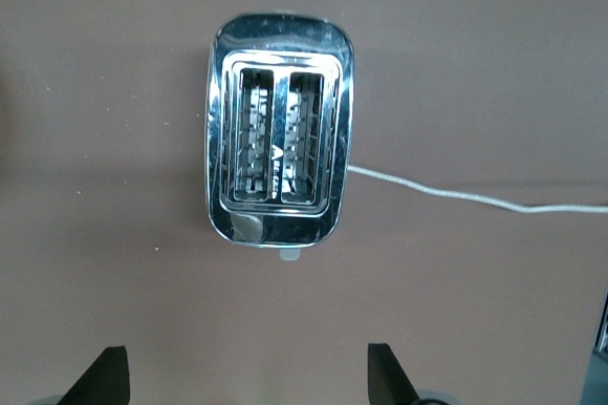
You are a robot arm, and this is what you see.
To grasp the toaster seen at x=278, y=129, the jaws have to slide right.
Measured in the wrist cam image, the toaster seen at x=278, y=129's vertical distance from the end effector's aim line is 0.11 m up.
Ignoring sideways offset, the toaster seen at x=278, y=129 is ahead of the fingertips along the gripper's axis by 0.28 m.
